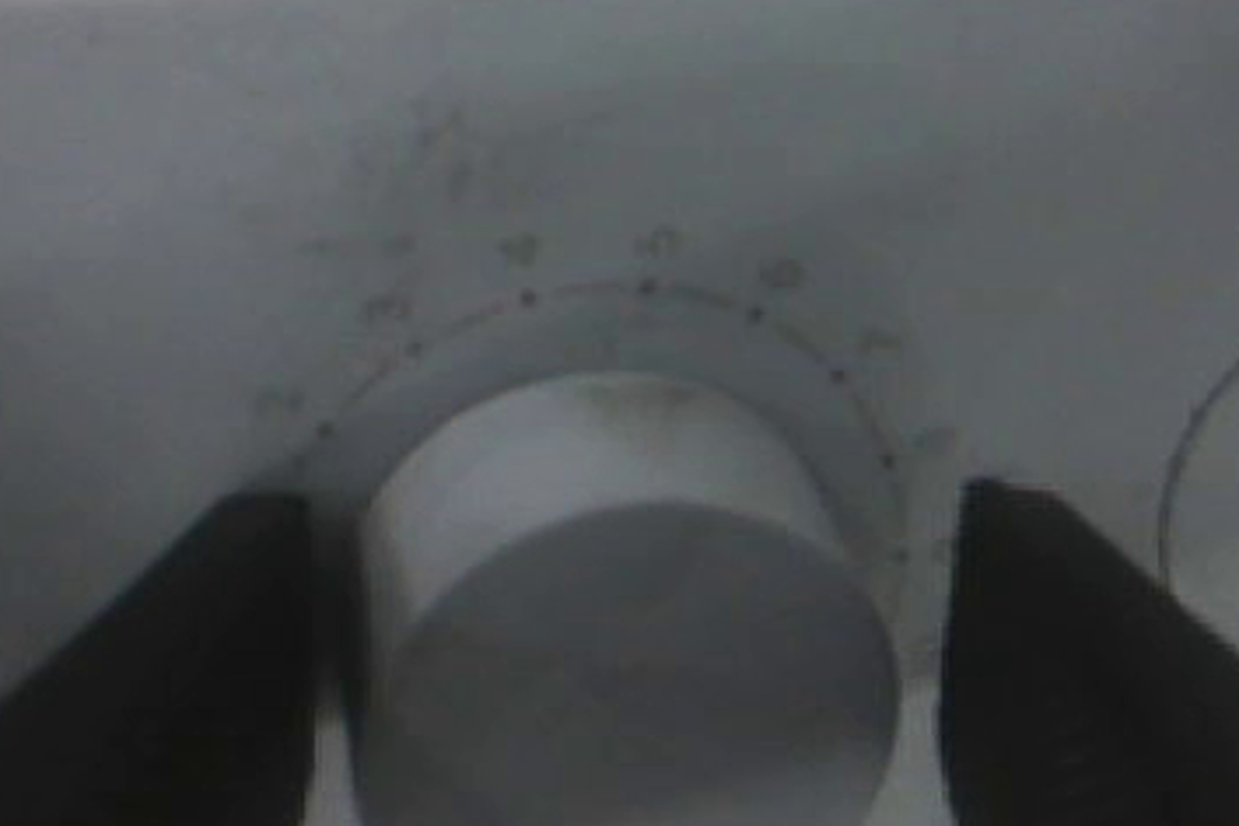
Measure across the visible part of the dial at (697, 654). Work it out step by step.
Actual span ≈ 3.5 cm
Endpoints: (345, 710), (888, 624)
Span in pixels = √((888 − 345)² + (710 − 624)²) = 550 px
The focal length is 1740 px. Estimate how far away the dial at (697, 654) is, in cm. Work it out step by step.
Depth = focal length × actual span ÷ span in pixels = 1740 × 3.5 ÷ 550 = 11.1 cm
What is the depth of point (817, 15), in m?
0.119
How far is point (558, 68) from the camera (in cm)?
11.6
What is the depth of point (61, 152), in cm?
11.1
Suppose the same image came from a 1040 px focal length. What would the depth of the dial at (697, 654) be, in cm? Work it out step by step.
Depth = focal length × actual span ÷ span in pixels = 1040 × 3.5 ÷ 550 = 6.6 cm
